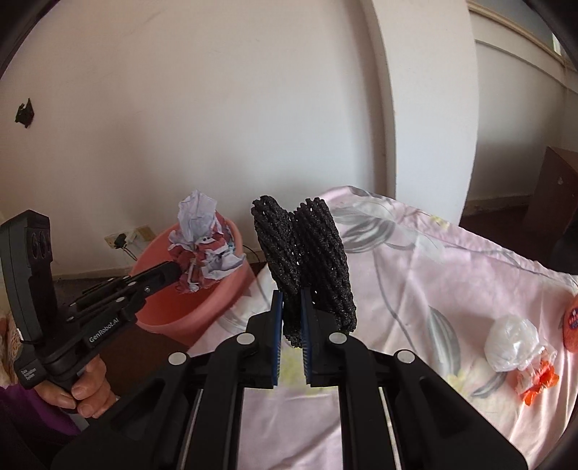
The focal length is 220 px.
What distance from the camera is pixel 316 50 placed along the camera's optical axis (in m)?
0.41

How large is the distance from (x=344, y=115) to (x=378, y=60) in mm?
193

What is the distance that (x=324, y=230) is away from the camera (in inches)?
5.56

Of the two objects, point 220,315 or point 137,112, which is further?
point 137,112

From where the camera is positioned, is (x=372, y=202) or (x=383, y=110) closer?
(x=372, y=202)

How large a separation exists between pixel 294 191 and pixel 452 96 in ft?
1.87

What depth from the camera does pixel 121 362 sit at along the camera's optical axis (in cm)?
77.7

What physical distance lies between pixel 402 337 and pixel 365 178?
1.902ft

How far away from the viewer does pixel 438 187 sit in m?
0.53

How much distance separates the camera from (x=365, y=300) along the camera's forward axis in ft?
0.75

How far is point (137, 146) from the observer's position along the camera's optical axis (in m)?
0.60

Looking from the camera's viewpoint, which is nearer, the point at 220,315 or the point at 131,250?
the point at 220,315

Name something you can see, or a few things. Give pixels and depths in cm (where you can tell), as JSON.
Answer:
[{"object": "orange wrapper", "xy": [536, 380]}, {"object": "black foam net", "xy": [307, 260]}, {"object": "white plastic bag", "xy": [511, 342]}, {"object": "pink floral cloth", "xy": [452, 275], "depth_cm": 21.3}]

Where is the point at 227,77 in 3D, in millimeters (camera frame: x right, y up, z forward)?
(-169, 435, 471)

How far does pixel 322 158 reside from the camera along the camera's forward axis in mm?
637

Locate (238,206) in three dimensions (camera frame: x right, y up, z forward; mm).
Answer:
(-182, 113, 778)

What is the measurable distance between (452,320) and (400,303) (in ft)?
0.21

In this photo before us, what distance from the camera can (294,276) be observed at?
0.13 meters
